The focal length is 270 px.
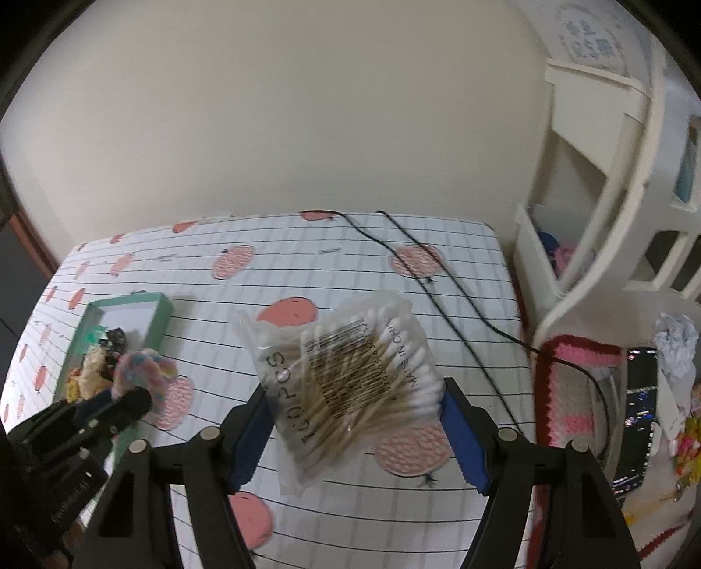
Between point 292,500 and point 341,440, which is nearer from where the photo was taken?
point 341,440

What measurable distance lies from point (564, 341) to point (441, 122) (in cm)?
33.7

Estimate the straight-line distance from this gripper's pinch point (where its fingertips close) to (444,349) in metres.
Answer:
0.16

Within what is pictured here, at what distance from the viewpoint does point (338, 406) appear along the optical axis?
9.4 centimetres

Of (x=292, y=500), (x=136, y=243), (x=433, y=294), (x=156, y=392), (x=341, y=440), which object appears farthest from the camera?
(x=136, y=243)

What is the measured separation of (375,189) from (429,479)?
1.357 feet

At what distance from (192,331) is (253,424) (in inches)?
10.97

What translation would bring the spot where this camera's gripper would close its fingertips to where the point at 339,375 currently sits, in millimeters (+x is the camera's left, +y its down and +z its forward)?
(5, -9, -31)

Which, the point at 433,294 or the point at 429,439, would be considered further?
the point at 433,294

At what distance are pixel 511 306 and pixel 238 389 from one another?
0.32 m

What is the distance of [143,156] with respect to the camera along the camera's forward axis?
0.39 metres

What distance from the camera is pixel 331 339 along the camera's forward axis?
10.3cm

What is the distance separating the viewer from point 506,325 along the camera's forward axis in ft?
0.87

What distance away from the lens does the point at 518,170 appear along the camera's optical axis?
344 mm

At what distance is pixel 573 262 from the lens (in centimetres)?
23.5

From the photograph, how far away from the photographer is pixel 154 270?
387 mm

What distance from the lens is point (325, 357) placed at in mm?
100

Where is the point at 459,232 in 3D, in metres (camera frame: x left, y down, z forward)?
(-0.161, -0.102, 0.365)

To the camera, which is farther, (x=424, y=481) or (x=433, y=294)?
(x=433, y=294)

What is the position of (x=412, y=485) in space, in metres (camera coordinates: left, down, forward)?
(-0.052, 0.153, 0.182)

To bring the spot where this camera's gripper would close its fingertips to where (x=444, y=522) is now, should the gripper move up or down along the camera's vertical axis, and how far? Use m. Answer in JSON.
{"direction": "down", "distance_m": 0.147}

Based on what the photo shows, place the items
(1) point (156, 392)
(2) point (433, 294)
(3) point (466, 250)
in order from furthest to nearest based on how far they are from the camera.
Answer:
1. (3) point (466, 250)
2. (2) point (433, 294)
3. (1) point (156, 392)

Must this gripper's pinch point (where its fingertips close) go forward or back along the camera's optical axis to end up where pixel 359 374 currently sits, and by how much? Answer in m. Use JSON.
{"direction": "back", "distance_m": 0.031}

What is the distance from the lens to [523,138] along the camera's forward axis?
301mm

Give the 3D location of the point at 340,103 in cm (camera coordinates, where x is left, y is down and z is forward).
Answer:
(1.4, -29.4, 31.9)

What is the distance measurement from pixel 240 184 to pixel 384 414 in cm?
48.8

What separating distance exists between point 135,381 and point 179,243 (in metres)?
0.39
